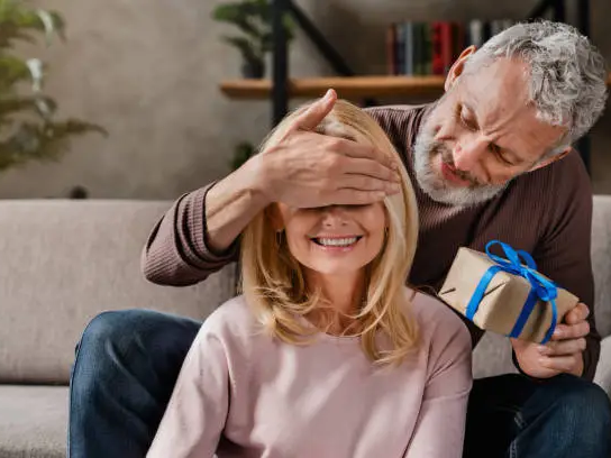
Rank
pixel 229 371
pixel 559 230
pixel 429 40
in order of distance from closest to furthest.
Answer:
pixel 229 371 → pixel 559 230 → pixel 429 40

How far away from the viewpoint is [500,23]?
3273mm

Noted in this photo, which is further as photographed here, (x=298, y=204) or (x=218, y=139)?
(x=218, y=139)

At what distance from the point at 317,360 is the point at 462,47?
7.39 feet

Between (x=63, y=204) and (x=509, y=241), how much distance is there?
108 cm

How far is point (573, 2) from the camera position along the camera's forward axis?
3.45m

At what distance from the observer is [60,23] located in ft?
10.3

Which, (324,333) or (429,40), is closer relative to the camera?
(324,333)

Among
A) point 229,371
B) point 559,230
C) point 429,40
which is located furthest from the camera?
point 429,40

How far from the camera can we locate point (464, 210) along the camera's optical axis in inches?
58.2

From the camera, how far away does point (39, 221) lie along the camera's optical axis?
206 cm

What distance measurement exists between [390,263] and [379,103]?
2322mm

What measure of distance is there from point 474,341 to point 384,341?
278mm

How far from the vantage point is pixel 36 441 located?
156cm

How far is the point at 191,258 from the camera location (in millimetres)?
1317

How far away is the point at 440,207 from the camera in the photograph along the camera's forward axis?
149 centimetres

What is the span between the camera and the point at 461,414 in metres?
1.24

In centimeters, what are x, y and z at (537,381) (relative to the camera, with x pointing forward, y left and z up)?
(122, -31, -21)

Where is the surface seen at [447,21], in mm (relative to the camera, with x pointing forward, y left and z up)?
(3417, -535, 781)

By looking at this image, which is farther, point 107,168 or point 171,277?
point 107,168

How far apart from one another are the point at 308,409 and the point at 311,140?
1.20 feet

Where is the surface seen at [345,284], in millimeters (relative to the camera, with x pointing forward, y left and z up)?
(1310, -58, -80)

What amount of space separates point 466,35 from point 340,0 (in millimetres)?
579
